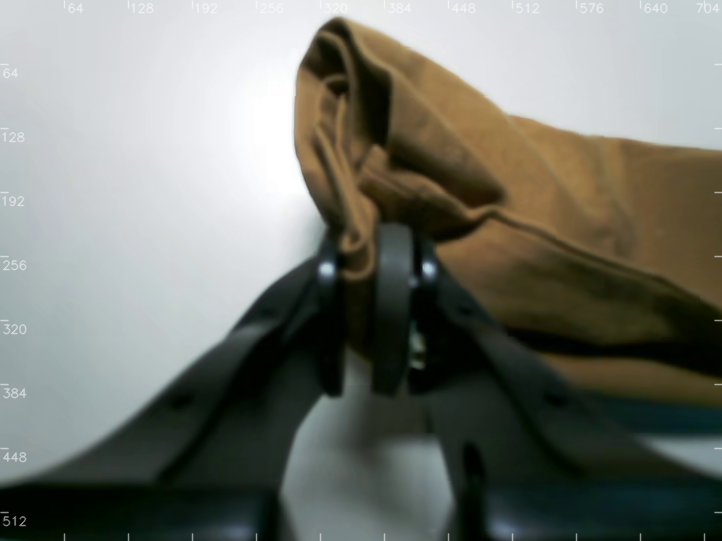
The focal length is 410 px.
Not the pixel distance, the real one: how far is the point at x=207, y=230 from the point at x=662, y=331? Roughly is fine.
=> 19 centimeters.
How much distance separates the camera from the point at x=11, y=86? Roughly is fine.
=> 18 centimeters.
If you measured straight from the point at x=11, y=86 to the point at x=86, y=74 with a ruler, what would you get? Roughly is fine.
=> 3 centimeters.
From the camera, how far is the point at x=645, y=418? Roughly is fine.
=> 16 centimeters.
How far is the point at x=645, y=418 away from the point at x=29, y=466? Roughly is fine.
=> 25 centimeters.
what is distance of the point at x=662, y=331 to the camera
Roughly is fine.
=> 16 centimeters.
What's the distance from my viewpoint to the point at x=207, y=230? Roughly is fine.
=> 17 centimeters.
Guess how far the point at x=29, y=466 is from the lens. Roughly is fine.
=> 16 centimeters.
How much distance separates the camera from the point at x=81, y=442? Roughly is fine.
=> 16 centimeters.
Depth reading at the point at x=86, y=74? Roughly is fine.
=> 19 centimeters.
